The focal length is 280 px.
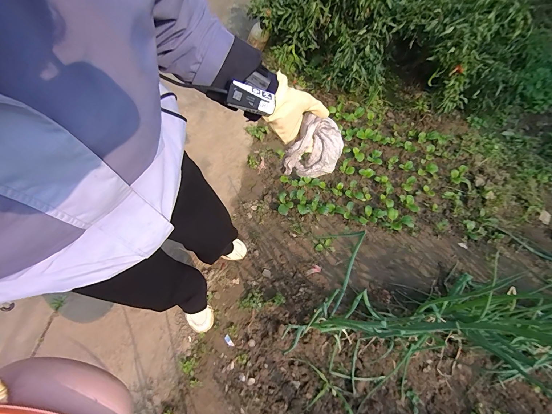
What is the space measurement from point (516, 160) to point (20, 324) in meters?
2.72

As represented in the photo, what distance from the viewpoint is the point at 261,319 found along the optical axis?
117.2 cm

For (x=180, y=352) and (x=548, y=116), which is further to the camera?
(x=548, y=116)

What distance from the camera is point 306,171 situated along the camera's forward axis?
58.0 cm

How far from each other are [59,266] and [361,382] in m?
1.13

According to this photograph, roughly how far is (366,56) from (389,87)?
1.445ft

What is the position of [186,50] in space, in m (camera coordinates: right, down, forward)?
(-0.118, -0.205, 0.366)

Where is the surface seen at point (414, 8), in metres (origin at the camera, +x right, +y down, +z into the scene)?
(0.801, -1.148, 1.615)

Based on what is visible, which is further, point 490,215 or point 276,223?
point 490,215

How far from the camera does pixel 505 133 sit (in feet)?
6.17

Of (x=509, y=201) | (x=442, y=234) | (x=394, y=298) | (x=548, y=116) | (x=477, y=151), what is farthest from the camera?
(x=548, y=116)

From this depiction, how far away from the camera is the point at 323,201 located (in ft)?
5.09

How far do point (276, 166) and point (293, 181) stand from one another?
0.611 feet

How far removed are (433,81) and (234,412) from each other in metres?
1.99

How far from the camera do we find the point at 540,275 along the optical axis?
134.0cm

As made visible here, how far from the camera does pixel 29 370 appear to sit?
513mm

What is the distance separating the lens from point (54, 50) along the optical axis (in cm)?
16.2

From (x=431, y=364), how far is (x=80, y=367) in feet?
3.83

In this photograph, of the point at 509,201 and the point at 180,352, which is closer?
the point at 180,352

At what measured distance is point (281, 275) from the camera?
126.9 centimetres

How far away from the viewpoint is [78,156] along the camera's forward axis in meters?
0.19

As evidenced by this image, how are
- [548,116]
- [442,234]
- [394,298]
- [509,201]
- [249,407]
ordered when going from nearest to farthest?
[249,407]
[394,298]
[442,234]
[509,201]
[548,116]

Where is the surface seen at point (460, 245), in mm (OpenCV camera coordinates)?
(929, 195, 1407)
